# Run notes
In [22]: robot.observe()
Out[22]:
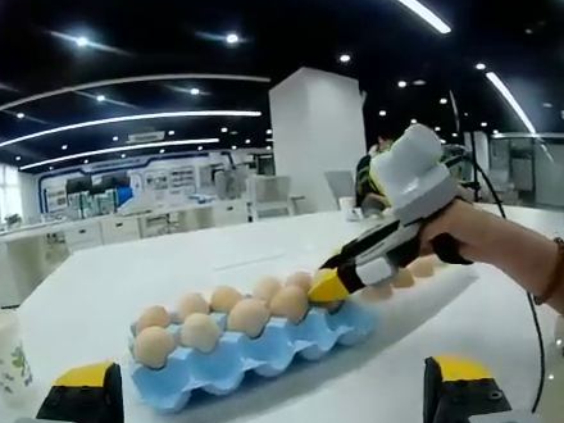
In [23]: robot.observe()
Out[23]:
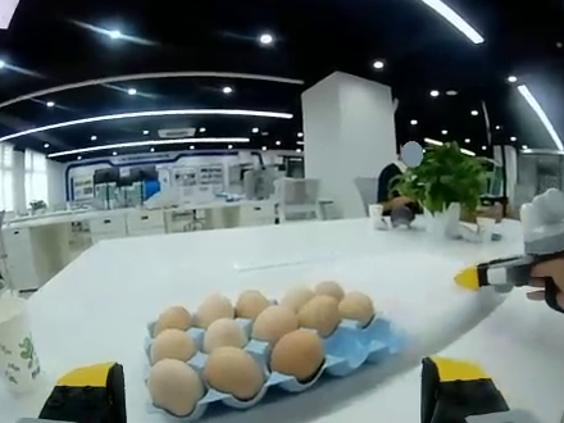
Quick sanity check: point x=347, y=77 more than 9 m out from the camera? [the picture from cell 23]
No.
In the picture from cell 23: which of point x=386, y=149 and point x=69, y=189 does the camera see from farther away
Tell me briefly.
Farther: point x=69, y=189
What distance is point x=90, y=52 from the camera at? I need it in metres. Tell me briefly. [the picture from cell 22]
Approximately 2.328 m.
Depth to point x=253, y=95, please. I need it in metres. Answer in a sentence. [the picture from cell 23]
Its depth is about 4.895 m.
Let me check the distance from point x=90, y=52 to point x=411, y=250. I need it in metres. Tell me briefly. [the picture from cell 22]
Best guess: 3.863 m.
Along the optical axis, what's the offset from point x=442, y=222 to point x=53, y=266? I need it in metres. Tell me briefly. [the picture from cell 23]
1.545 m, approximately.
